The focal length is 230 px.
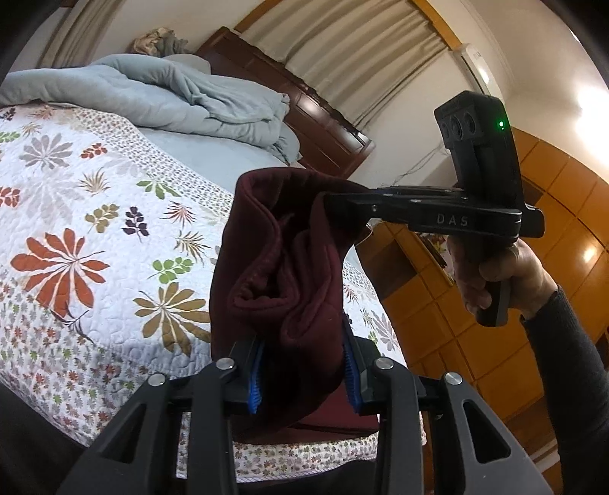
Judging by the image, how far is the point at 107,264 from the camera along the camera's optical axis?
277mm

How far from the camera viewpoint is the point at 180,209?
0.514 meters

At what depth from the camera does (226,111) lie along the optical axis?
0.925m

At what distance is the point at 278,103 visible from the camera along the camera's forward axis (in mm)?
1281

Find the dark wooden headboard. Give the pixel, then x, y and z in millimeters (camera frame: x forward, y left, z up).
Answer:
(312, 114), at (1663, -71, 1183)

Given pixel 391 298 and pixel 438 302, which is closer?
pixel 438 302

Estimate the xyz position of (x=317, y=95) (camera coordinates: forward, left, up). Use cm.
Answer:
(158.1, -10.9, 133.7)

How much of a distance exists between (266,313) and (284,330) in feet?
0.034

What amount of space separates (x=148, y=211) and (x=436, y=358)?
177.5cm

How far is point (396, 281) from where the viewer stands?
2160 mm

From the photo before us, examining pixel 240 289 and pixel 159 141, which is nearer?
pixel 240 289

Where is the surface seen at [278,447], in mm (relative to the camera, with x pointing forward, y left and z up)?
(280, 41, -299)

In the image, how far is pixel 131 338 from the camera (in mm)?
243

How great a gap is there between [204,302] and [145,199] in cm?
28.9

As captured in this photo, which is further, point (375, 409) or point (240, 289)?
point (240, 289)

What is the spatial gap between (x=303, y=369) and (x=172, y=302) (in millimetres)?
329

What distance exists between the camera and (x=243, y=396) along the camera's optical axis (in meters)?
0.064

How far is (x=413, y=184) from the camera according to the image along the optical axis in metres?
2.254
